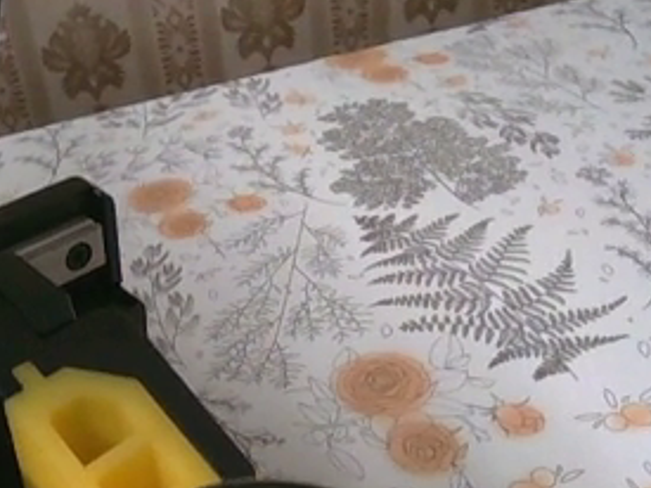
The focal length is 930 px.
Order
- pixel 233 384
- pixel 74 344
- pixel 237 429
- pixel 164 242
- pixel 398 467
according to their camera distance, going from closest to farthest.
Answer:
pixel 74 344, pixel 398 467, pixel 237 429, pixel 233 384, pixel 164 242

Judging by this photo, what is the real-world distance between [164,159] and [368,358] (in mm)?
242

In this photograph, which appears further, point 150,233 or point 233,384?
point 150,233

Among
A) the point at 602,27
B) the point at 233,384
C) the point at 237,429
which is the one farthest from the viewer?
the point at 602,27

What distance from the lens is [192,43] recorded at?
741 millimetres

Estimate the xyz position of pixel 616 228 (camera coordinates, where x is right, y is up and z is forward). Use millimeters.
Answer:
(142, 6, 478)

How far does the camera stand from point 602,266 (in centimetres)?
45.1

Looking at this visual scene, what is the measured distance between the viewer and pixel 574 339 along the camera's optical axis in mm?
407

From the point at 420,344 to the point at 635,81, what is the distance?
299 mm

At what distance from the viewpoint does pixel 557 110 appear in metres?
0.597

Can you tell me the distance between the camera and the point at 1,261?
150mm

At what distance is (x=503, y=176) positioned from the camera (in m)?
0.532

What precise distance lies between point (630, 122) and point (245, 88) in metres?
0.257

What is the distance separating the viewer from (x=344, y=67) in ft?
2.251

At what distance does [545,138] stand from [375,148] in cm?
9.8

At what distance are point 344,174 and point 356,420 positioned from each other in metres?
0.211

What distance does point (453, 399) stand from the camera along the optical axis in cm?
37.9

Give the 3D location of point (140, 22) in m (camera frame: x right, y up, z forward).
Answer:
(-0.142, 0.168, 0.718)

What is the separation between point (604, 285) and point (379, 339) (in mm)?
107

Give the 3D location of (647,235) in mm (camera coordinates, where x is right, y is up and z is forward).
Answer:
(154, 2, 472)

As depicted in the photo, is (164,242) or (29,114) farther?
(29,114)

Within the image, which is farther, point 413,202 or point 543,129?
point 543,129

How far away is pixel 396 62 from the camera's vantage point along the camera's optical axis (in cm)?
68.5
